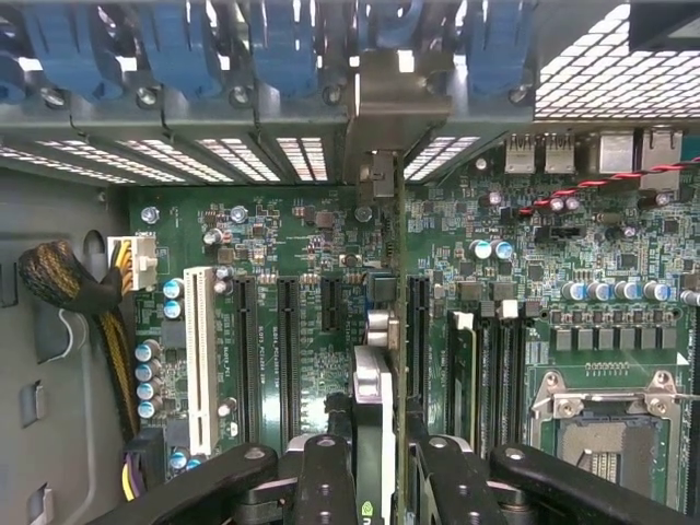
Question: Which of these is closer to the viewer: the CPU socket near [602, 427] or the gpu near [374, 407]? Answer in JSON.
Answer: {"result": "gpu"}

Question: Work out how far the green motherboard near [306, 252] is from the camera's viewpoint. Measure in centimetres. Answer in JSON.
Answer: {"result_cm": 20.5}

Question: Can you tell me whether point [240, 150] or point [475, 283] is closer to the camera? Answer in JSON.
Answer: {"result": "point [240, 150]"}

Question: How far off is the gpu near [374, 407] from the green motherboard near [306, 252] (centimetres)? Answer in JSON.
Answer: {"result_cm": 9.8}

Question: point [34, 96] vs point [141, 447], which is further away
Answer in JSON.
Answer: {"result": "point [141, 447]"}

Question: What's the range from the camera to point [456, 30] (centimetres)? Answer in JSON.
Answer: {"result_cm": 8.5}

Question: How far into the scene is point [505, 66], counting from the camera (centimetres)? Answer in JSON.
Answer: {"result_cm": 8.4}

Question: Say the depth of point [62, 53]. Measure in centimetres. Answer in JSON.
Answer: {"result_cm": 7.9}

